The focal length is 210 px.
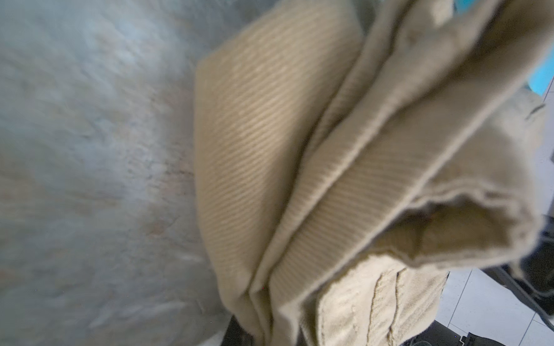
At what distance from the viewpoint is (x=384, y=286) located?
0.334 feet

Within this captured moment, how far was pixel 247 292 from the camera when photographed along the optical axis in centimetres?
7.3

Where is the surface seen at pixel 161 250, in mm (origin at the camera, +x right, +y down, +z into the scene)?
(-34, 21, 60)

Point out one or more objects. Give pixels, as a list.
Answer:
- layers (299, 151)

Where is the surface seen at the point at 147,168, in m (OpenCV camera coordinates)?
(-0.032, -0.001, 0.051)

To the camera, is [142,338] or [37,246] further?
[142,338]

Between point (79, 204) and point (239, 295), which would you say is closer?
point (79, 204)

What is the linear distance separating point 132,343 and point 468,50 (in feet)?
0.39

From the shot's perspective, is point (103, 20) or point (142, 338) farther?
point (142, 338)

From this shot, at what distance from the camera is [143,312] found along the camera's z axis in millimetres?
62

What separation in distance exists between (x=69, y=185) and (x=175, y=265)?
3.5 centimetres

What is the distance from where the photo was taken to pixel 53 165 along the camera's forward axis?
4.2cm

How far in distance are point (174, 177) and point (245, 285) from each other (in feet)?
0.13

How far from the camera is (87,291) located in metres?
0.05

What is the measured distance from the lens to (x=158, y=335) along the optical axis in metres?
0.07

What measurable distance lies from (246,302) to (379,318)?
0.275ft

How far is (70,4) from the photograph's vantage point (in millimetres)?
38

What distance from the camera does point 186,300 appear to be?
0.231ft
